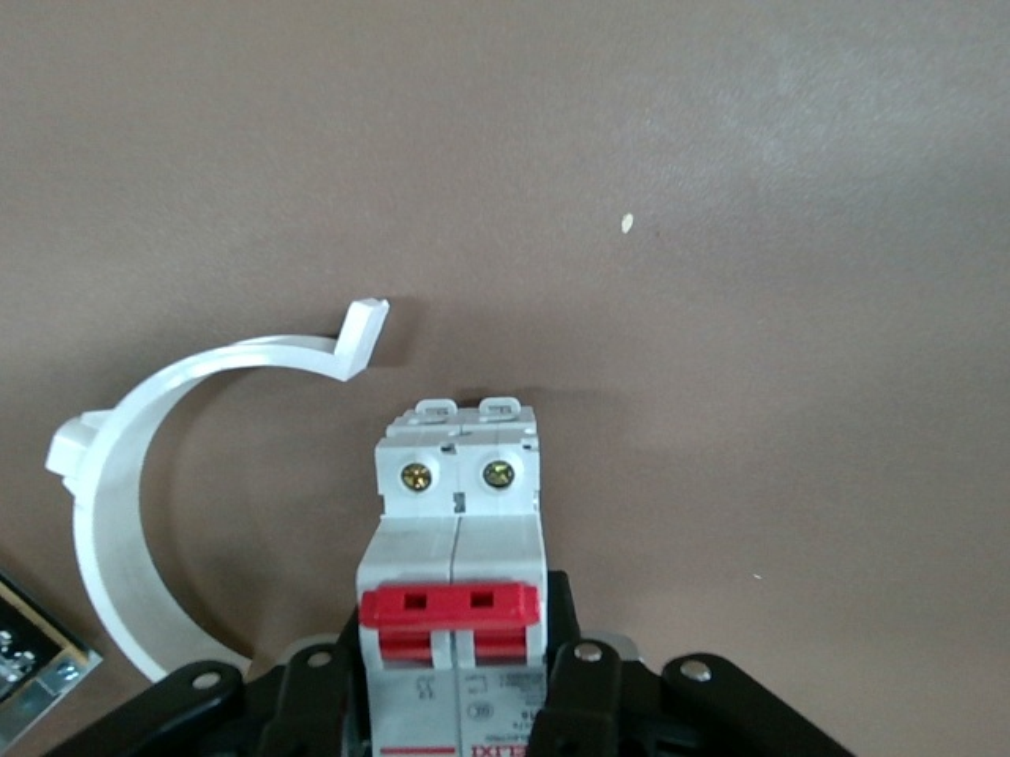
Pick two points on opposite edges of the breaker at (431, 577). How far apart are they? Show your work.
Actual span ~ 3.6 cm
Edges: (357, 577), (546, 577)
Apparent span = 546 - 357 = 189 px
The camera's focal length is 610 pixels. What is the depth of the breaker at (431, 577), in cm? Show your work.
Distance from the camera = focal length * actual span / apparent span = 610 * 3.6 / 189 = 11.6 cm
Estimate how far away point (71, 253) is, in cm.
17.9
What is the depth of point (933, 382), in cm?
17.7
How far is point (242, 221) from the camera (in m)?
0.175
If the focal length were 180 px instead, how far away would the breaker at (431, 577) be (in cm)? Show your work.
Distance from the camera = focal length * actual span / apparent span = 180 * 3.6 / 189 = 3.4 cm
